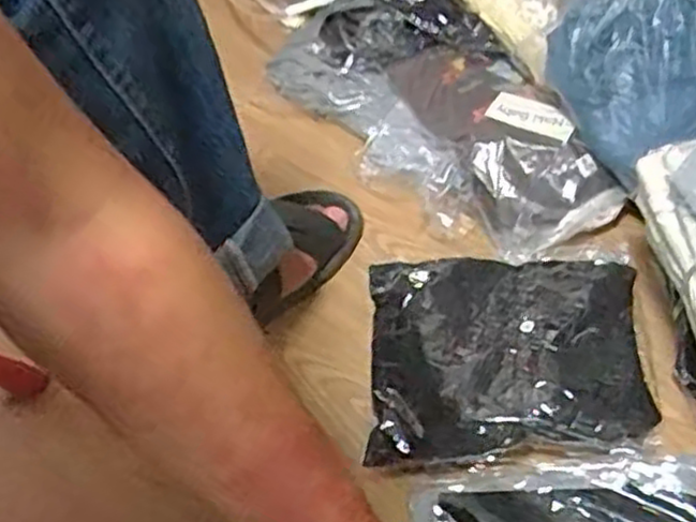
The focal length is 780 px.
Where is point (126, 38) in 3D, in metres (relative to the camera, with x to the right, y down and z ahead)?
(-0.121, -0.126, 0.495)

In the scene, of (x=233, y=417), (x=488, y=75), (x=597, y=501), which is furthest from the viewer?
(x=488, y=75)

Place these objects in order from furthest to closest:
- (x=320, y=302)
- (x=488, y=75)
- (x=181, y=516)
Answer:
(x=488, y=75), (x=320, y=302), (x=181, y=516)

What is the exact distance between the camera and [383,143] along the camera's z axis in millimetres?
864

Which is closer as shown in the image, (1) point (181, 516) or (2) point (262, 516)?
(2) point (262, 516)

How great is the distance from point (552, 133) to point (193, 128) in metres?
0.352

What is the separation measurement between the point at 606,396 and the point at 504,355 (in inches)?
3.53

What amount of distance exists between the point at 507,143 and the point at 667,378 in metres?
0.273

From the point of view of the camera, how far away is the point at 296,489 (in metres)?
0.370

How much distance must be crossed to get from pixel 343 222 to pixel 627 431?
1.164ft

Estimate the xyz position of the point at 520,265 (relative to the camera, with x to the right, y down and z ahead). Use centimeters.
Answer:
(15.8, 0.4, 69.9)

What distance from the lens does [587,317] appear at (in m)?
0.631

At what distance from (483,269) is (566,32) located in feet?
0.784

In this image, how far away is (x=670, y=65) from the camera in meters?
0.700

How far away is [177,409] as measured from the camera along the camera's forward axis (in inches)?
14.06

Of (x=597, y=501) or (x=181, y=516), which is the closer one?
(x=597, y=501)

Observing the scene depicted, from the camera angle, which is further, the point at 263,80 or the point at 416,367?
the point at 263,80

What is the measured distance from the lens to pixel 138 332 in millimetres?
350

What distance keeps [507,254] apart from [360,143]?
23.7 centimetres

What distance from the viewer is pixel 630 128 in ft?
2.276

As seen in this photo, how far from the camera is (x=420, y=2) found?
898 millimetres

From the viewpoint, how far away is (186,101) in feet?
1.786

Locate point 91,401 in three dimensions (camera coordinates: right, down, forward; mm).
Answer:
(-108, 63, 367)
